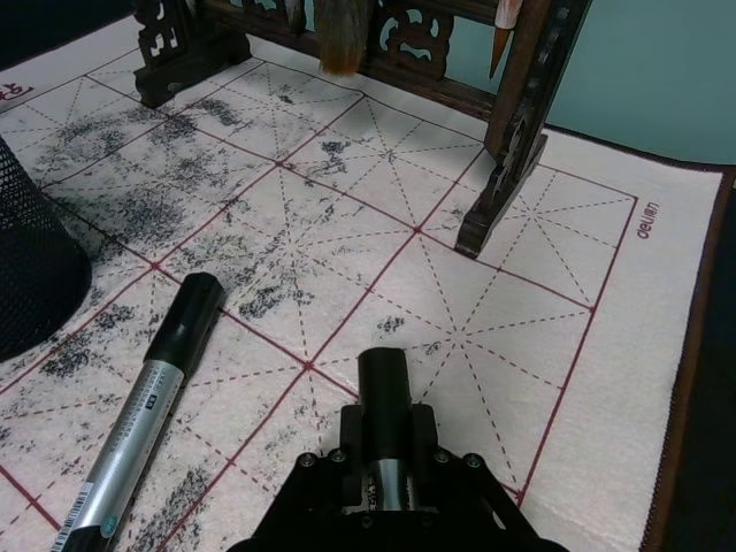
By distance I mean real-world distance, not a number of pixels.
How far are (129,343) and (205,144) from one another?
0.150m

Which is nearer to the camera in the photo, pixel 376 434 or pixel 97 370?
pixel 376 434

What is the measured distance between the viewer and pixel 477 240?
0.237 m

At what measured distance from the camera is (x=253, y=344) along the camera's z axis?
0.688 ft

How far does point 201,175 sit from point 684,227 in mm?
288

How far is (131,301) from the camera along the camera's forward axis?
8.72 inches

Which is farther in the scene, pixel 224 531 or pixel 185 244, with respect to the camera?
pixel 185 244

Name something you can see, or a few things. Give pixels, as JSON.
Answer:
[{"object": "water-based marker", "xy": [385, 385]}]

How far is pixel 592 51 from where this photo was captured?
0.967ft

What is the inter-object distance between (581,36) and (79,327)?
13.35 inches

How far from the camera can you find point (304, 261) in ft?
0.788

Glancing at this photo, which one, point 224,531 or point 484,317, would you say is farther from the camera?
point 484,317

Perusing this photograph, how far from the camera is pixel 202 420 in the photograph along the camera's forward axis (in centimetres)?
18.7

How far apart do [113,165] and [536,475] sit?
0.291 metres

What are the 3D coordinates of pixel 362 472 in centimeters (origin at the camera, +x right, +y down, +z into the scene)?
(-0.1, 5.8, 13.5)

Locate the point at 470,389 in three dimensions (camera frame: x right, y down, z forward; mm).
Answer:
(46, 49, 197)

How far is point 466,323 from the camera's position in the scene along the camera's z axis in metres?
0.218

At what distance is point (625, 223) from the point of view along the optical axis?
0.259 meters
